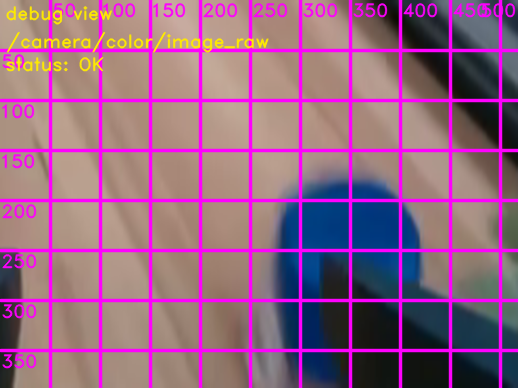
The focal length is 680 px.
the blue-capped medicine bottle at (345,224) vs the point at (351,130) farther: point at (351,130)
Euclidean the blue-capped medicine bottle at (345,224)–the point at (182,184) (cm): 12.3
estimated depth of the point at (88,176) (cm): 30.7
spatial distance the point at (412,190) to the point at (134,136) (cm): 13.2
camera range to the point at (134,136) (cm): 32.4
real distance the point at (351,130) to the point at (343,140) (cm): 0.8
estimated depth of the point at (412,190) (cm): 33.3
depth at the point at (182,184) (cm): 31.4
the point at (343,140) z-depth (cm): 34.2
